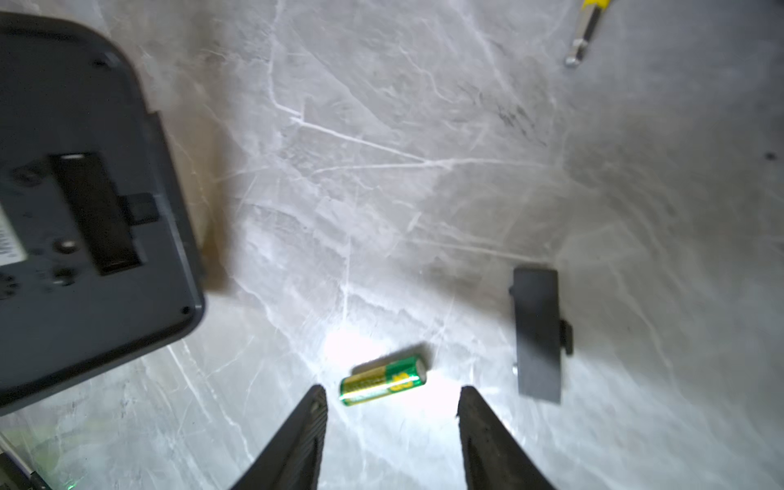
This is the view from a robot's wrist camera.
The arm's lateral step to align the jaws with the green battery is 0.006 m to the right.
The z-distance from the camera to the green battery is 0.138 m.
